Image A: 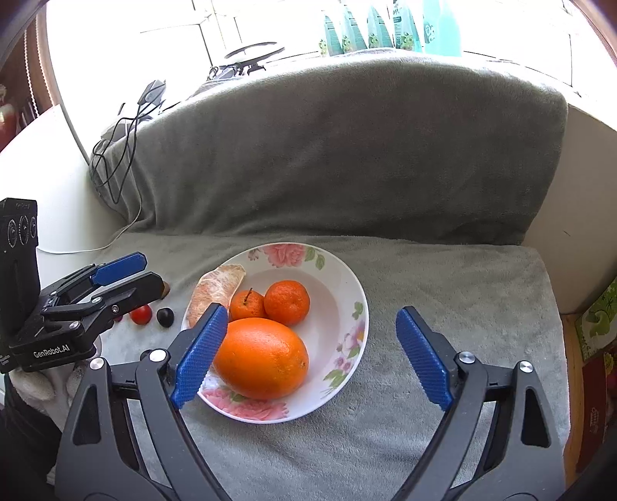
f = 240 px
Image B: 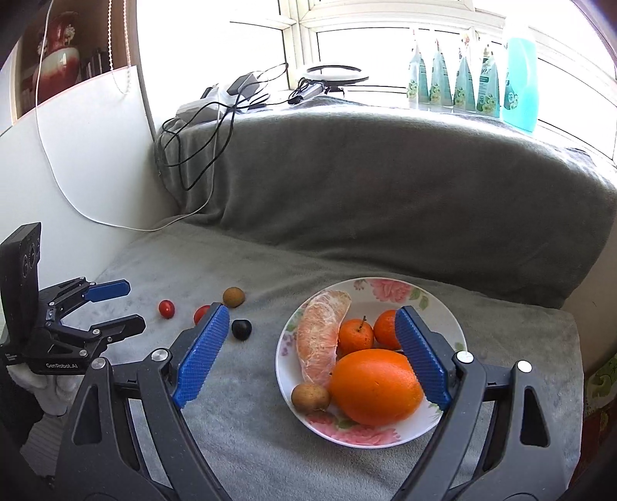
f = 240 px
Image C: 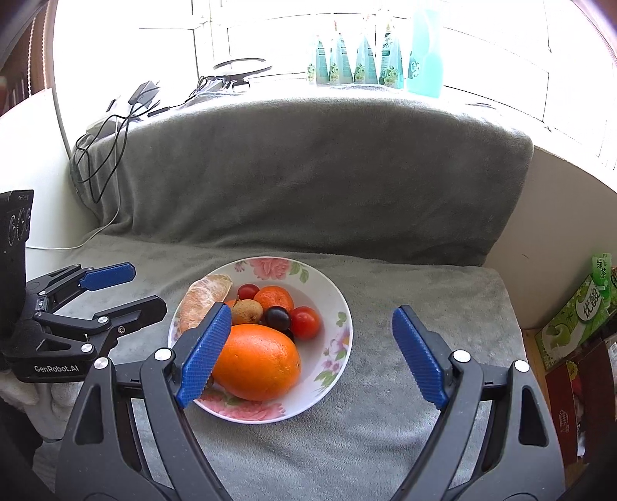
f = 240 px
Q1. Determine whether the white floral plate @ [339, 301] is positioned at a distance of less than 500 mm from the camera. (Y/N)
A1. Y

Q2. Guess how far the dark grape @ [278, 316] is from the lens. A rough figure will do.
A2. ~195 mm

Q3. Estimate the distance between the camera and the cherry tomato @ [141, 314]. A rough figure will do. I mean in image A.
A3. ~243 mm

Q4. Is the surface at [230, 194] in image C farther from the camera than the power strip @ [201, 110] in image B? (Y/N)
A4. N

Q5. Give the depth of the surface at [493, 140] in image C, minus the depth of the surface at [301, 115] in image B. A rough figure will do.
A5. -79 mm

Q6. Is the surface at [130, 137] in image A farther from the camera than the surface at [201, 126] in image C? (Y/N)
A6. Y

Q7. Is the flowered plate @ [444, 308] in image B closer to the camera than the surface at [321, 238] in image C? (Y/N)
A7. Y

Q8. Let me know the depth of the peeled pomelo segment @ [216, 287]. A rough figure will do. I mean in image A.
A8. ~215 mm

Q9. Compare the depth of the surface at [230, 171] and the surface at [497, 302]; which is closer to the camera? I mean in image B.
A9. The surface at [497, 302]

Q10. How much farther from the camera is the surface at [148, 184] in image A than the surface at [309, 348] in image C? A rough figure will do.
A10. 139 mm

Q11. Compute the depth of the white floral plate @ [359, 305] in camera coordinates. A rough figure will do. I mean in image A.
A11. ~188 mm

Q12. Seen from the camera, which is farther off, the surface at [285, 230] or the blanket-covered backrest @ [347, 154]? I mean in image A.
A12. The surface at [285, 230]

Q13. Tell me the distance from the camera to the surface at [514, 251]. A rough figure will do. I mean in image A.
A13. ~203 mm

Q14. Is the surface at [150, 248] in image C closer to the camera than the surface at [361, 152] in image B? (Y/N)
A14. N

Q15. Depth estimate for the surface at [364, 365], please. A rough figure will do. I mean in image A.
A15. ~176 mm

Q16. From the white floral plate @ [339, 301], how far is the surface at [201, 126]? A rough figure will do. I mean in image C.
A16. ~256 mm

